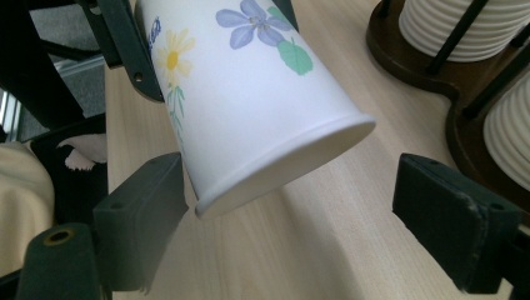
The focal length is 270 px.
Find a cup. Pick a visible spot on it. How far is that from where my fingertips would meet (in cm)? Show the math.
Where the fingertips would meet: at (286, 165), depth ≈ 11.2 cm
Cup: at (268, 119), depth ≈ 6.6 cm
Forward = object depth - fingertip depth = 6.6 - 11.2 = -4.6 cm
Right of the fingertips ≈ -0.8 cm
Down from the fingertips ≈ -1.4 cm
Total distance = √(forward² + right² + down²) = √((-4.6)² + (-0.8)² + (-1.4)²) = 4.9 cm
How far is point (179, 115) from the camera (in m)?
0.080
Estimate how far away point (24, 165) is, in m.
0.239
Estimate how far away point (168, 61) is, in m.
0.084
